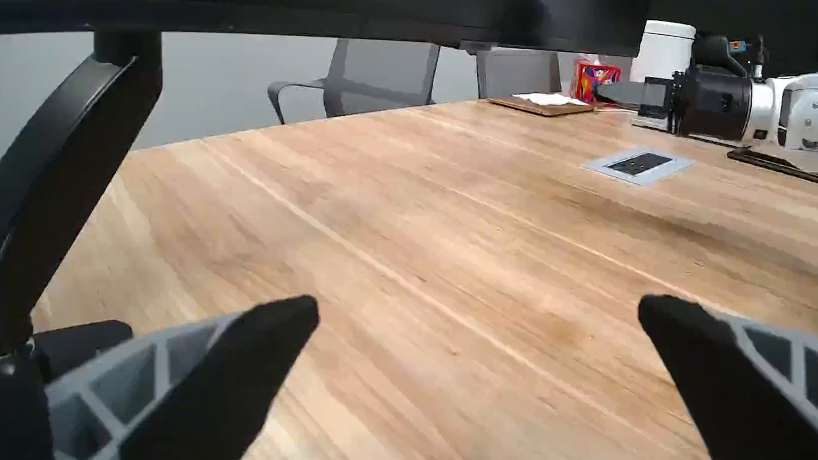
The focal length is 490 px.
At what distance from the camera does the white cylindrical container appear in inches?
54.1 inches.

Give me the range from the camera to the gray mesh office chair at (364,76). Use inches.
71.1 inches.

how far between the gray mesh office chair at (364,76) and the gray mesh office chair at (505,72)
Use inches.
22.8 inches.

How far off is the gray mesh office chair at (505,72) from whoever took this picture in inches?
60.8 inches.

